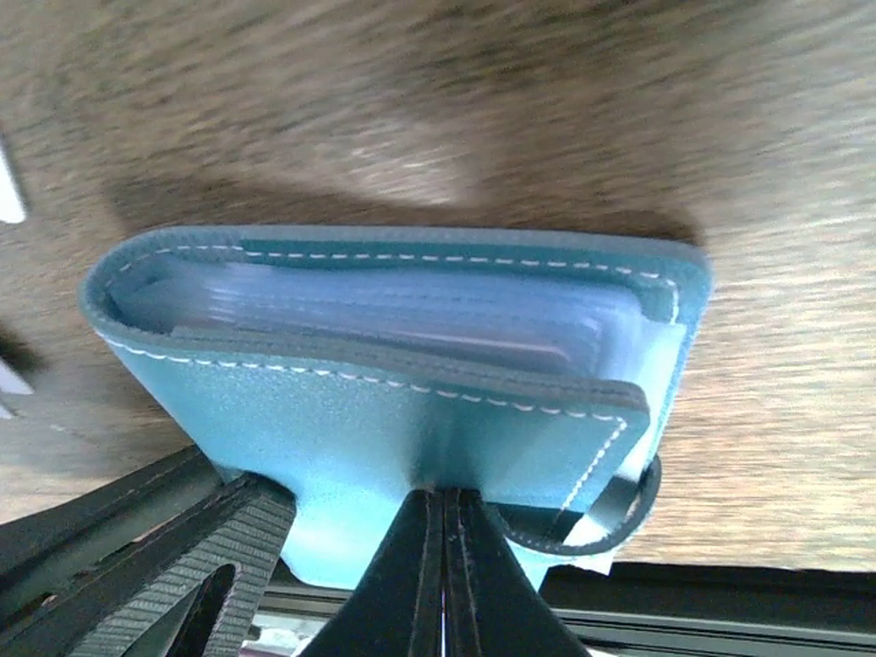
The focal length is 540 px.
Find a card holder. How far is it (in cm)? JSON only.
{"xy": [357, 366], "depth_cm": 6.4}
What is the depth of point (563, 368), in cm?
6.7
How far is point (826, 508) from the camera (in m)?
0.096
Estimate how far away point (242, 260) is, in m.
0.066
